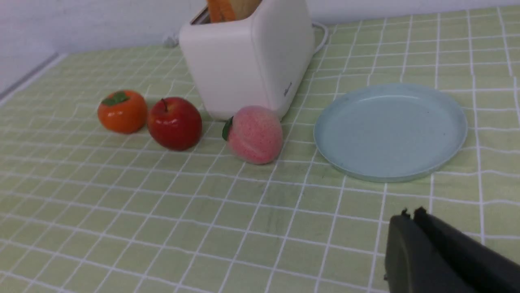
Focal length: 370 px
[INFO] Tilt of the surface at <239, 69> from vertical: 2°
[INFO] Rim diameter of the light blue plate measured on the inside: 17.6 cm
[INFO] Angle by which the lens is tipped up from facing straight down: 52°
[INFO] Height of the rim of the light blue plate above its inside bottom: 1.4 cm
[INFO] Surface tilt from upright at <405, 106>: 87°
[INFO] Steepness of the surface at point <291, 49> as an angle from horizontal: 88°
